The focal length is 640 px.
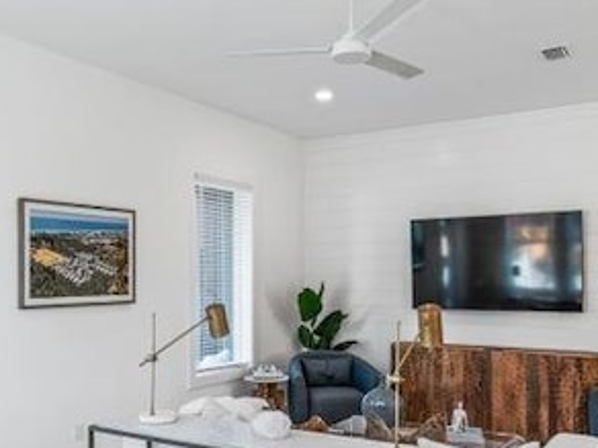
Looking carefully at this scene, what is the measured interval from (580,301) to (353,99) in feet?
8.38

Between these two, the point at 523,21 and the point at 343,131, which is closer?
the point at 523,21

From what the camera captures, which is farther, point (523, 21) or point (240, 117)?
point (240, 117)

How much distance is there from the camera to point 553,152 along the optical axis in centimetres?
585

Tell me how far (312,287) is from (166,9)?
3826 millimetres

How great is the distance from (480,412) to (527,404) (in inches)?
15.6

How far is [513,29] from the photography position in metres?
4.08

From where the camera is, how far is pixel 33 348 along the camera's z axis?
4.07m

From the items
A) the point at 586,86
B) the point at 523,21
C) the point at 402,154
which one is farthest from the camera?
the point at 402,154

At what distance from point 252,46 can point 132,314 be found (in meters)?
2.15

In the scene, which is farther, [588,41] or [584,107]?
[584,107]

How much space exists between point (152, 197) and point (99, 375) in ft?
4.75

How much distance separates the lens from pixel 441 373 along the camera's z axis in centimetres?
567

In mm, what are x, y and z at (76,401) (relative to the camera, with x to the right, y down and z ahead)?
(-1559, 1250, 4324)

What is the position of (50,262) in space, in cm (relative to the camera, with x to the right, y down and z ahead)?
(-166, 27, 420)

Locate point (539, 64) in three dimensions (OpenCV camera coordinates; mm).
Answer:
(1673, -1094, 4723)

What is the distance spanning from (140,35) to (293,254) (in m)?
3.28

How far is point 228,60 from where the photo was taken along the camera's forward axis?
4553mm

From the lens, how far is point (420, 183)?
645cm

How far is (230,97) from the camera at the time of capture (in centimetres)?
544

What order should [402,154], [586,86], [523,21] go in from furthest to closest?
[402,154]
[586,86]
[523,21]

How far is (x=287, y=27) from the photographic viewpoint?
13.0 ft

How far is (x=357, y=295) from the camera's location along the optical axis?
6.68m
